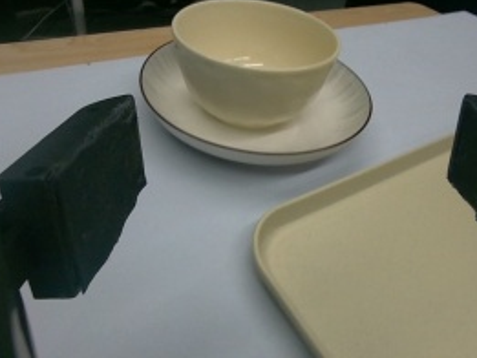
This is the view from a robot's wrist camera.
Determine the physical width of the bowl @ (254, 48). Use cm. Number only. 10.4
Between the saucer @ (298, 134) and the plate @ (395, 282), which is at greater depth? saucer
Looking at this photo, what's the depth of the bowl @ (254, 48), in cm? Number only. 34.6
